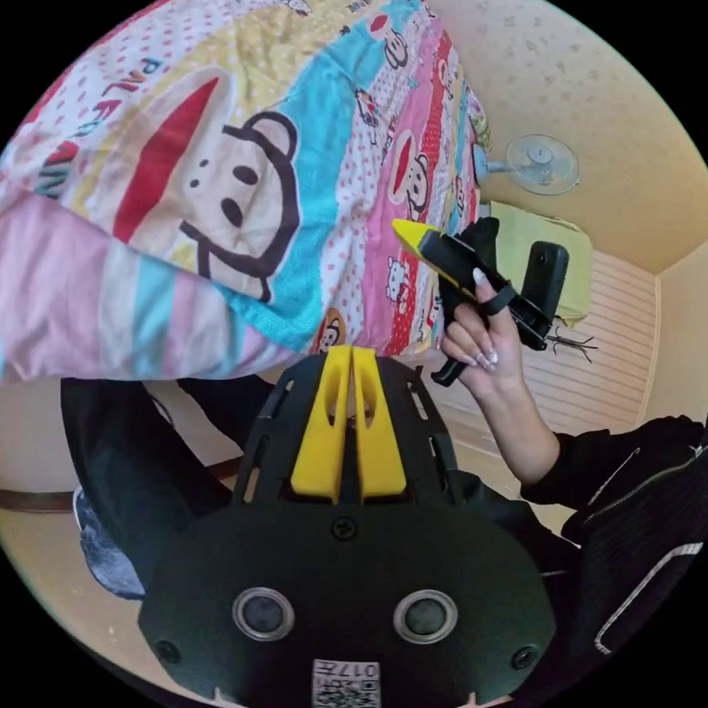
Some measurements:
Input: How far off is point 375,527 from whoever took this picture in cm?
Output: 4.6 centimetres
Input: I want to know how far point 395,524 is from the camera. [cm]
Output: 4.7 centimetres
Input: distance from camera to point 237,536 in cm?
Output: 4.1 centimetres
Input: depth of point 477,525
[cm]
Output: 4.5 centimetres
